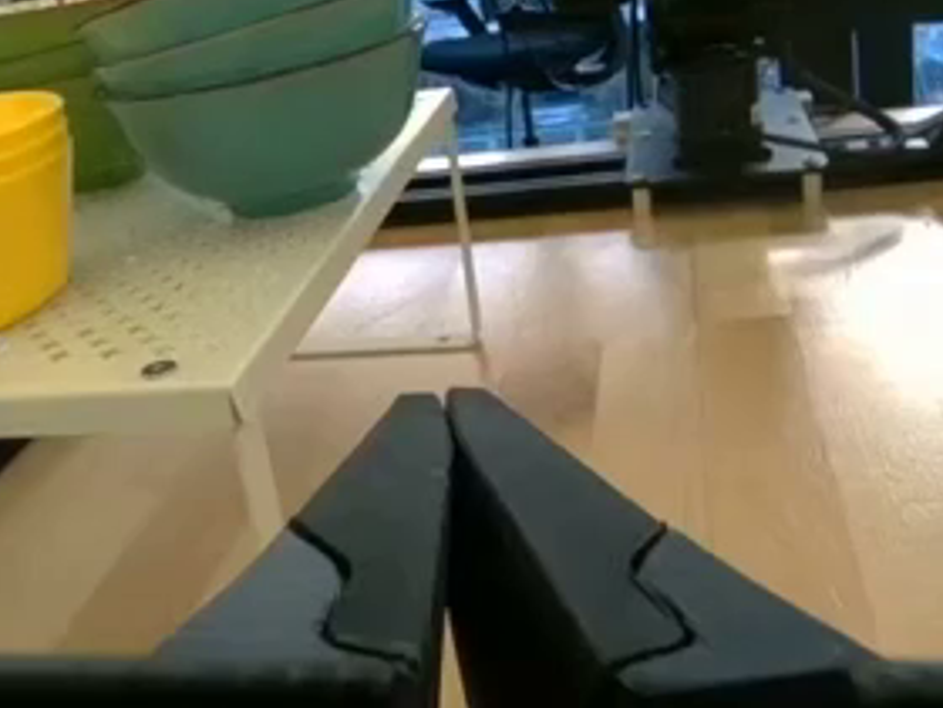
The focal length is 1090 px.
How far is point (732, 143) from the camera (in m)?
0.726
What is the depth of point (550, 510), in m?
0.076
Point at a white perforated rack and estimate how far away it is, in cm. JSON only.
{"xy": [183, 311], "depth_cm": 31.5}
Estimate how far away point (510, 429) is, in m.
0.093
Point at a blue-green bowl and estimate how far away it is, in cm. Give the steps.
Pixel: (362, 18)
Edge pixels: (118, 95), (413, 1)
Apparent size = √((413 − 118)² + (95 − 1)²) = 310 px
Real size ≈ 10.1 cm
Distance = focal length × real size / apparent size = 1090 × 10.1 / 310 = 35.5 cm
